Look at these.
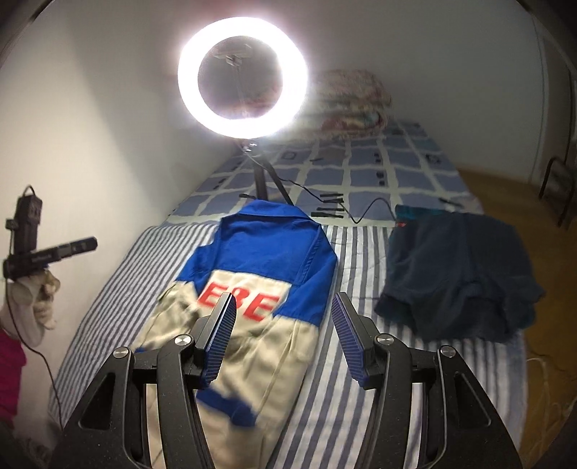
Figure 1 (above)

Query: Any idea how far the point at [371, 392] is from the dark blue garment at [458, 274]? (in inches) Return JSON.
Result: {"value_in": 7.6}
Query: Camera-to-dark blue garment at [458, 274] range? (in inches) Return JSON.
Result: {"value_in": 9.1}
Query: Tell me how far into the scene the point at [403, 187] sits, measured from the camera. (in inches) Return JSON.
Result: {"value_in": 20.7}
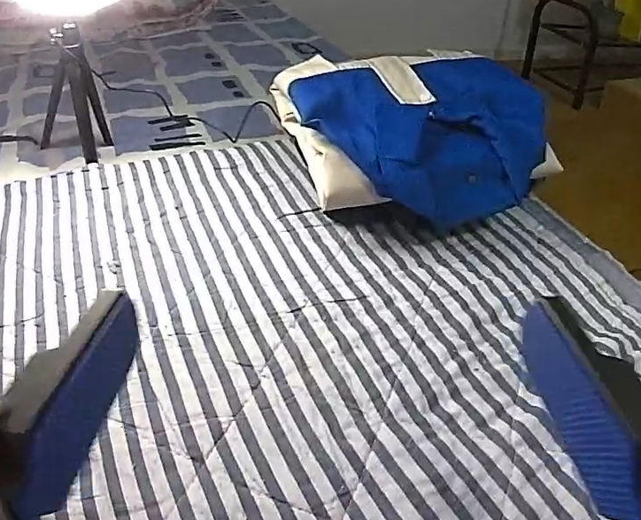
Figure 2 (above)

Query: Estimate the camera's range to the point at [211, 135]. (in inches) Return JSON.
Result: {"value_in": 32.2}
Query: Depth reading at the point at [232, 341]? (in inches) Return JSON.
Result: {"value_in": 19.3}
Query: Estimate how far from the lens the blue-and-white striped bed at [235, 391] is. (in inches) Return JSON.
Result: {"value_in": 17.5}
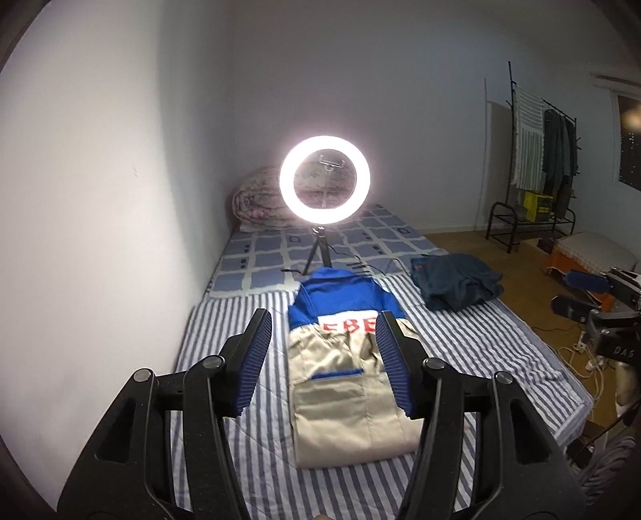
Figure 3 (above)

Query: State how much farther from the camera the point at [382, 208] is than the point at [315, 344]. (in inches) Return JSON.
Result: {"value_in": 47.1}
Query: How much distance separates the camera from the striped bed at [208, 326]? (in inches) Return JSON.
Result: {"value_in": 24.6}
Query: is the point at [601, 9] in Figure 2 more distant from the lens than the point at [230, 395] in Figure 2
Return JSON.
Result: {"value": true}
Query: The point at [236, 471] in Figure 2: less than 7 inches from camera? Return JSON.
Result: {"value": false}
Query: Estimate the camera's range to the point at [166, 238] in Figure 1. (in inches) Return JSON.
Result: {"value_in": 21.8}
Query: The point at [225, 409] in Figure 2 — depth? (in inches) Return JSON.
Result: {"value_in": 16.9}
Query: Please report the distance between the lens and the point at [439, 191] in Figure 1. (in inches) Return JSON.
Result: {"value_in": 19.1}
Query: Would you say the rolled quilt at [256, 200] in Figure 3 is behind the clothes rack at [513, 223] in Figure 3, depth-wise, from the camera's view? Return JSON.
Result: {"value": false}
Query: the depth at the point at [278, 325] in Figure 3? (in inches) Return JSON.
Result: {"value_in": 25.4}
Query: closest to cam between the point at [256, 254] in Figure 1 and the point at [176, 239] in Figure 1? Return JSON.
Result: {"value": "point at [256, 254] in Figure 1"}
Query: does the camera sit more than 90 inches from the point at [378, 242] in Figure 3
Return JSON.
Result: {"value": false}
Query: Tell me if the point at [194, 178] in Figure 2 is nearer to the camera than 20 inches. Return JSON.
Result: {"value": false}
